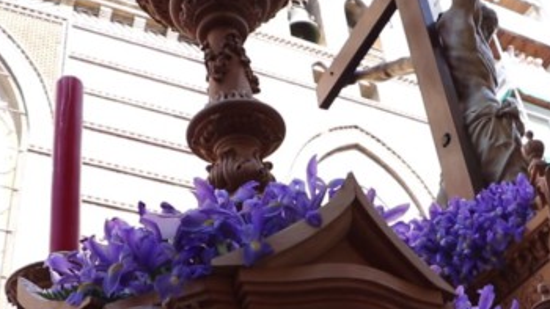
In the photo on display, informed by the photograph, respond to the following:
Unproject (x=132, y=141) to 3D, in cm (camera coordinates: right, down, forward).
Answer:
(-157, -13, 945)

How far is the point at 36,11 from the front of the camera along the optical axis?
10.1 meters

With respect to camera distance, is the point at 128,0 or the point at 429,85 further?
the point at 128,0

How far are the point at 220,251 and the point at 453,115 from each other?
1.52 metres

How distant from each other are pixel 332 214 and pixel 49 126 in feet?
26.3

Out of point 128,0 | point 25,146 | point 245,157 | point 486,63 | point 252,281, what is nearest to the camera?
point 252,281

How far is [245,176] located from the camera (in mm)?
1648

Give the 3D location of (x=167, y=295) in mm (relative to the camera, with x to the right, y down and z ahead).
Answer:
(-135, 178, 1054)

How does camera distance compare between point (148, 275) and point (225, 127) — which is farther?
point (225, 127)

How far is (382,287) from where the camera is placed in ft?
3.52

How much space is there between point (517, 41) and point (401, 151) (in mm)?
6738

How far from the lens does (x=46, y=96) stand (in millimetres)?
9129

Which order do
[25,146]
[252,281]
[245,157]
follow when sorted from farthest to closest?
1. [25,146]
2. [245,157]
3. [252,281]

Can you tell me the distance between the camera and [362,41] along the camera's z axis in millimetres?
3144

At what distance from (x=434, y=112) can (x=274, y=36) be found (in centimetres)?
919

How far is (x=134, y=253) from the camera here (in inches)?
44.1

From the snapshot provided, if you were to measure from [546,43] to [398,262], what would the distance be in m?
16.5

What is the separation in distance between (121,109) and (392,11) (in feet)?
23.0

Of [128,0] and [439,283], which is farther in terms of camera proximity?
[128,0]

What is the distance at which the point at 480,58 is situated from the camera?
264cm

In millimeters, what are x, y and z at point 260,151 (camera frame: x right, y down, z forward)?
(-31, -6, 1782)

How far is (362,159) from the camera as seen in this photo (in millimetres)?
10848

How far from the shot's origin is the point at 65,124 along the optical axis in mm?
2048
